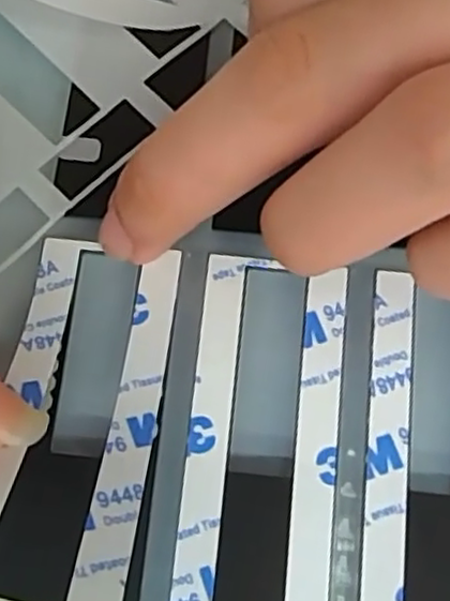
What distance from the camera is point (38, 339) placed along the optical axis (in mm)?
133

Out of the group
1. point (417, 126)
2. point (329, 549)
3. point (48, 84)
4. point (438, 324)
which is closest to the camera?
point (417, 126)

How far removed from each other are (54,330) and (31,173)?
3.5cm

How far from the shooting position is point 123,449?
0.118 m

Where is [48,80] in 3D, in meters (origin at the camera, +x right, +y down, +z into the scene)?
(-0.041, -0.050, 0.169)

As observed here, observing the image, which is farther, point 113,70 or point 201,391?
point 113,70

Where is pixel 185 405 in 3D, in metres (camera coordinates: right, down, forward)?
(-0.007, 0.020, 0.133)

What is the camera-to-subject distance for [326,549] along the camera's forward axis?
0.408 ft

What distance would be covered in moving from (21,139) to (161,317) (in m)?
0.049

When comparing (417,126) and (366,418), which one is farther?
(366,418)

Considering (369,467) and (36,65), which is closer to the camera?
(369,467)

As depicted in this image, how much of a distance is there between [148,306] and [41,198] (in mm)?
32

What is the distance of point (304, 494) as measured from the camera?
12.7 centimetres

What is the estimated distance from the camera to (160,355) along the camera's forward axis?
0.436 ft

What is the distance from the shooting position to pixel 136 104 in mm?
154

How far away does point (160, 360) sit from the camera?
0.132 metres

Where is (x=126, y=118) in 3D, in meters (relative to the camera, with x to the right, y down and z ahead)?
(-0.021, -0.038, 0.153)

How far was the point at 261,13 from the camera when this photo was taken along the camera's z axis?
4.49 inches

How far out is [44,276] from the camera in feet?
0.459

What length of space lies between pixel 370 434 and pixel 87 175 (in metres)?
0.076

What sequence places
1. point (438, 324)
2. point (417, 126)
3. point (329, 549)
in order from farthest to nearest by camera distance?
point (438, 324) → point (329, 549) → point (417, 126)

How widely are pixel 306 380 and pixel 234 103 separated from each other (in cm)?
5.3
